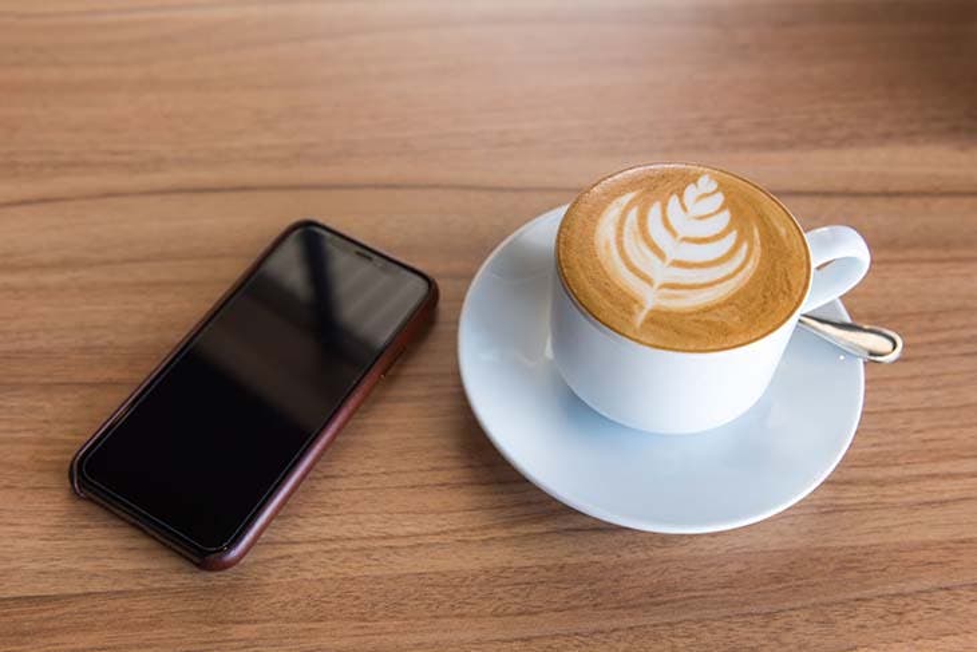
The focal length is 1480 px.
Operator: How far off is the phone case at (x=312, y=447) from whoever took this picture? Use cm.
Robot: 53.8 centimetres
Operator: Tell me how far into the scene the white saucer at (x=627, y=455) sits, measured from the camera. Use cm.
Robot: 53.6 centimetres
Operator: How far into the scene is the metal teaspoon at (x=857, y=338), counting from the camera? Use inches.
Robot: 22.4 inches
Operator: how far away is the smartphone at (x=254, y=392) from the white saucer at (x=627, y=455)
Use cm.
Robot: 14.1 centimetres
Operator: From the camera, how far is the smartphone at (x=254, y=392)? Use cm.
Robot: 55.3 centimetres
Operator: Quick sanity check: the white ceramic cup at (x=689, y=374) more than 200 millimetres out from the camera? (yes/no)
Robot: yes
